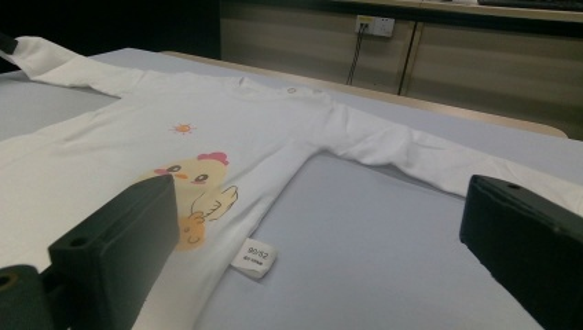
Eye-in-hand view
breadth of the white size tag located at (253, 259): 0.02 m
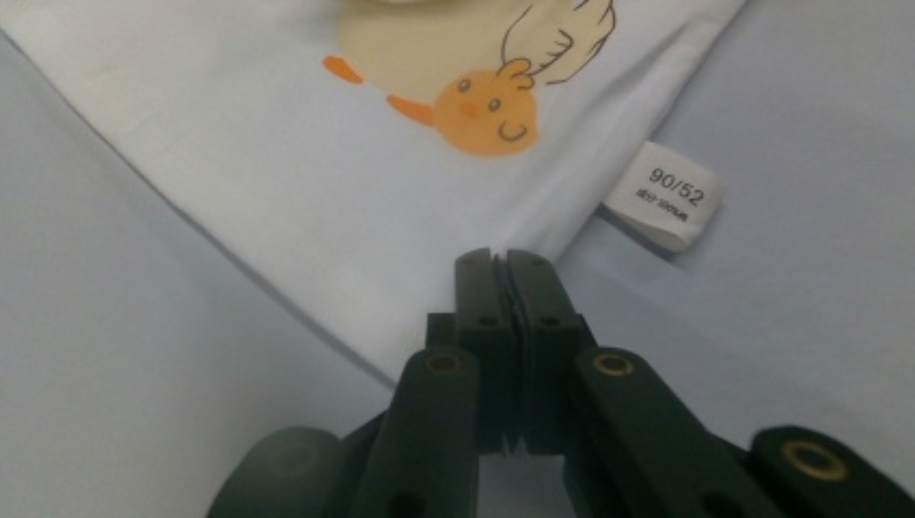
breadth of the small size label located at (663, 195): 0.02 m
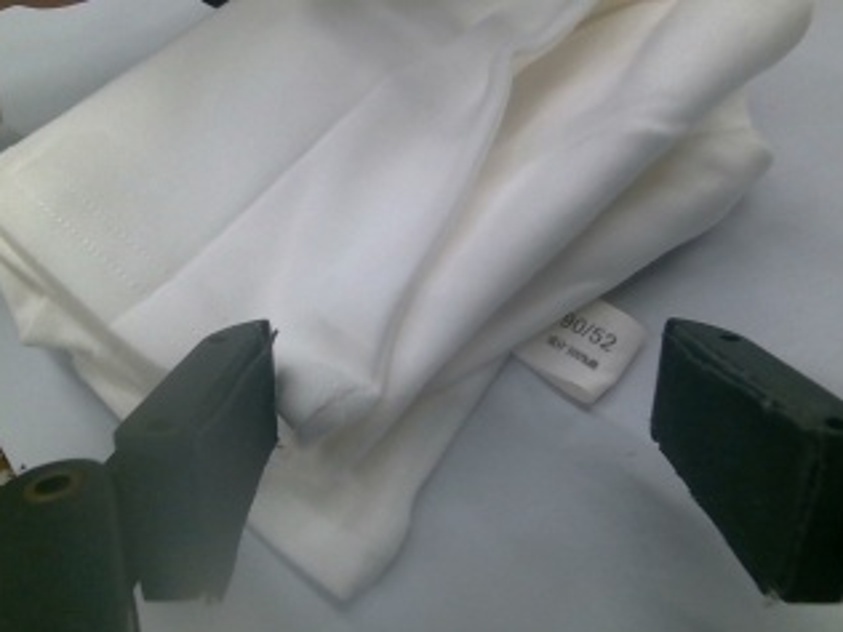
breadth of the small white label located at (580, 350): 0.02 m
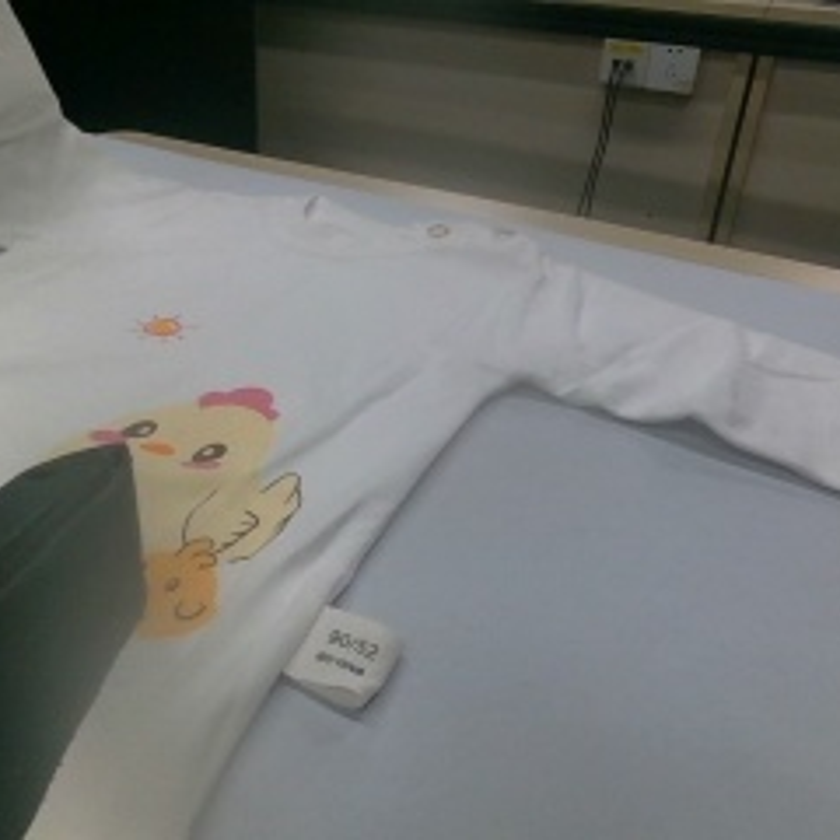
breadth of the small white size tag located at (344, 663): 0.02 m
